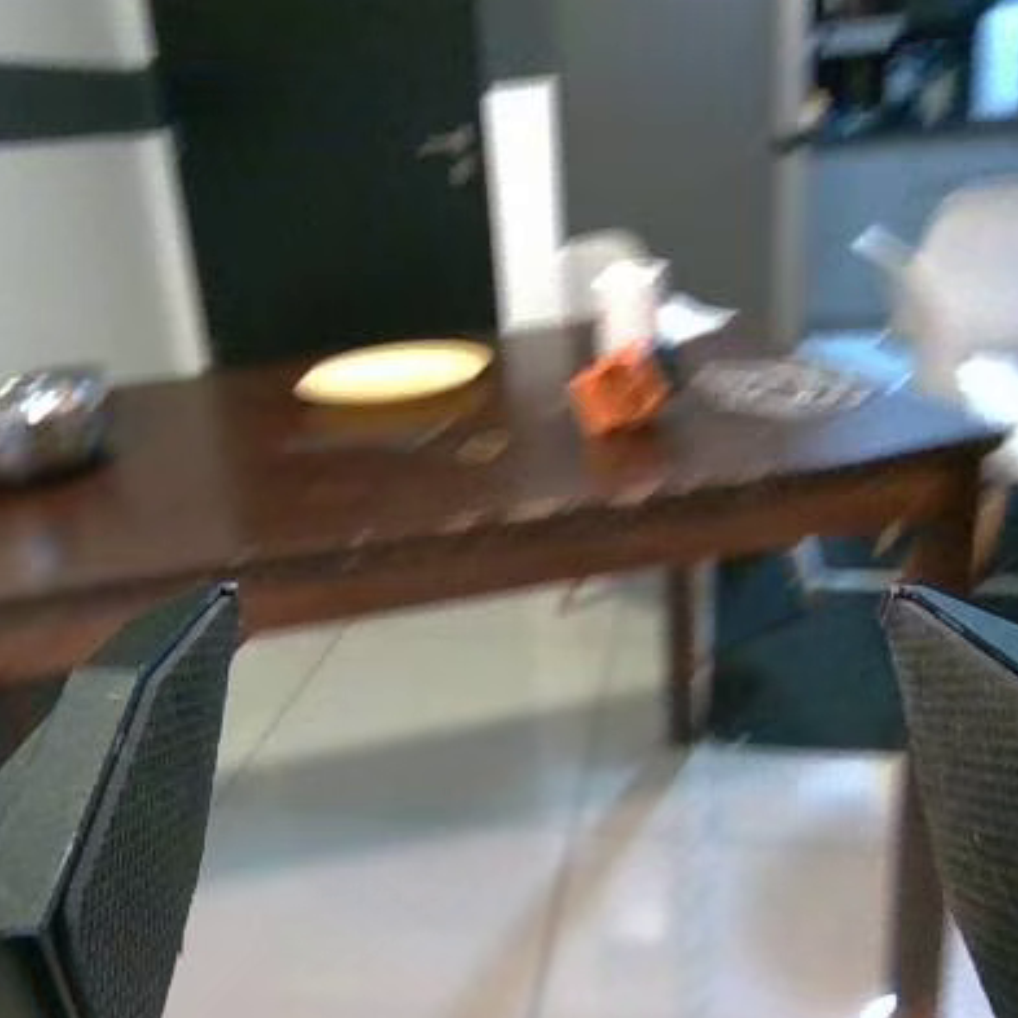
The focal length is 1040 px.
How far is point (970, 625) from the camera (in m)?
0.095
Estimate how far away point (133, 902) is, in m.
0.076
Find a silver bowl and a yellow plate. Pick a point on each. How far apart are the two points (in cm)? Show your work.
Silver bowl: pixel (40, 428), depth ≈ 90.4 cm
Yellow plate: pixel (431, 366), depth ≈ 111.7 cm
Difference in the image plane ≈ 34.7 cm
Depth difference = 111.7 - 90.4 = 21.3 cm
Distance = √(difference in the image plane² + depth difference²) = √(34.7² + 21.3²) = 40.7 cm
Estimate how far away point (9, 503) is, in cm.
85.8
